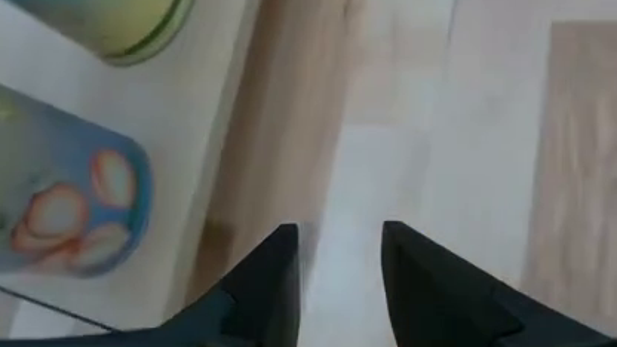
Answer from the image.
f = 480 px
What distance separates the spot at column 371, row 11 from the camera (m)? ~0.244 metres
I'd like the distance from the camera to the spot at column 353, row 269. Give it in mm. ~217 millimetres
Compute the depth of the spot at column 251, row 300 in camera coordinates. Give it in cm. ~6.9 centimetres
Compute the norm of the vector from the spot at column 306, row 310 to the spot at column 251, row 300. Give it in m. ~0.157 metres
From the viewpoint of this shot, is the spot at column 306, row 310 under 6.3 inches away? Nope
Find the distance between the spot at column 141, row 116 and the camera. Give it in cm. ~22.1 centimetres
